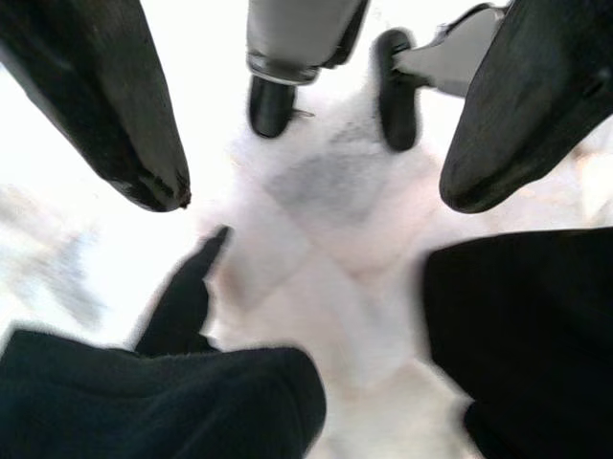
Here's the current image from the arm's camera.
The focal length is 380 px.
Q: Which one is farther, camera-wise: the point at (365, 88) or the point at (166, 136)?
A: the point at (365, 88)
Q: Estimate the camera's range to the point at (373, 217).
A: about 24.8 inches
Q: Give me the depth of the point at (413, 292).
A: about 25.8 inches
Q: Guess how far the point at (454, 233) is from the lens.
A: about 26.0 inches
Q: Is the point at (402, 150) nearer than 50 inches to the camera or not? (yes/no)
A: yes
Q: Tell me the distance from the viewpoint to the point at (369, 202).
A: about 24.6 inches
